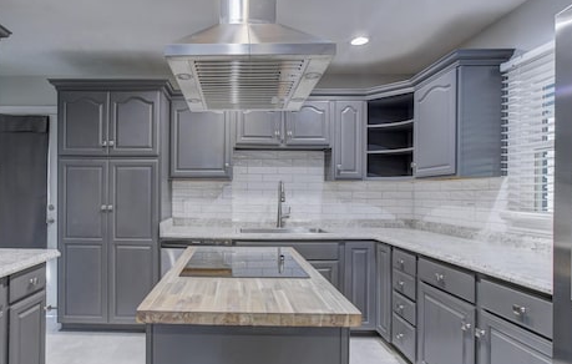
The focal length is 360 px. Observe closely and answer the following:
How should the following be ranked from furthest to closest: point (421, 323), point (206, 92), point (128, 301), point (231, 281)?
point (128, 301) > point (421, 323) > point (206, 92) > point (231, 281)

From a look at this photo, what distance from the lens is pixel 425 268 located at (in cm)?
250

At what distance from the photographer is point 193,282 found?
1418 millimetres

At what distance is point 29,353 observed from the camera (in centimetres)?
186

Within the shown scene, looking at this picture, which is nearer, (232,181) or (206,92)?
(206,92)

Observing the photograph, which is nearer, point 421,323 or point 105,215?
point 421,323

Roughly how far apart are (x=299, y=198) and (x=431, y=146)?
141cm

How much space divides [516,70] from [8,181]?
4721 mm

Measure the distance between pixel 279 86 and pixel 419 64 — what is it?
8.32ft

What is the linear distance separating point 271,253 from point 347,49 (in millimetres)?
2100

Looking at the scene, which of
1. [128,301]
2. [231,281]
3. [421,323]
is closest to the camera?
[231,281]

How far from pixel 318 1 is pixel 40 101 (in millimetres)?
3167

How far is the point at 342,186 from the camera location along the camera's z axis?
157 inches

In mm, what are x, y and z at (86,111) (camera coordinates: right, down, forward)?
(-1806, -635, 3152)

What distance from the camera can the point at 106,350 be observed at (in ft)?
9.09

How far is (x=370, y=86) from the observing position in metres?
4.08

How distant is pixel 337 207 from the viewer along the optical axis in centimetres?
397

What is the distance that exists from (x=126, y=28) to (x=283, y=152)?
187cm

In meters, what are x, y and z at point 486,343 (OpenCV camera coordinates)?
(1.00, 0.81, 1.89)

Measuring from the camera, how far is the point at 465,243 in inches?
108

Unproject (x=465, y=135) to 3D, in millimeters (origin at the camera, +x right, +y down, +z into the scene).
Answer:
(1259, -326, 2730)

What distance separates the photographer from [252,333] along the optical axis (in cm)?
118

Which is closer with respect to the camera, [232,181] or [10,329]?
[10,329]
